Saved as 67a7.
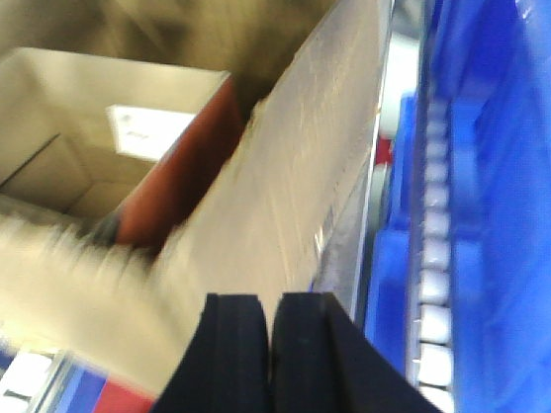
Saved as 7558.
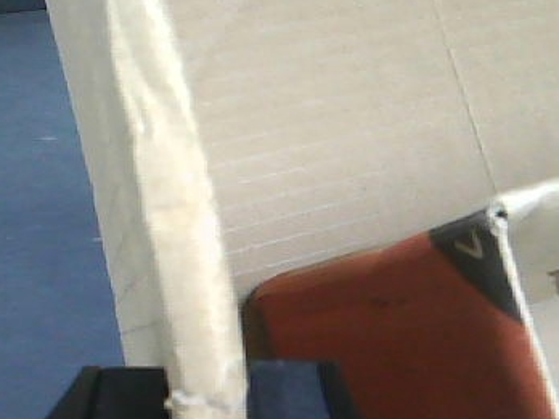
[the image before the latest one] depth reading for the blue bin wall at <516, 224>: 14.5 inches
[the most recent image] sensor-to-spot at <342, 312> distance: 9.4 inches
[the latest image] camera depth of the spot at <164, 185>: 3.9 inches
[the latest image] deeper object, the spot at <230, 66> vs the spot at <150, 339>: The spot at <230, 66>
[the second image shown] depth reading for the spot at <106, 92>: 4.2 inches
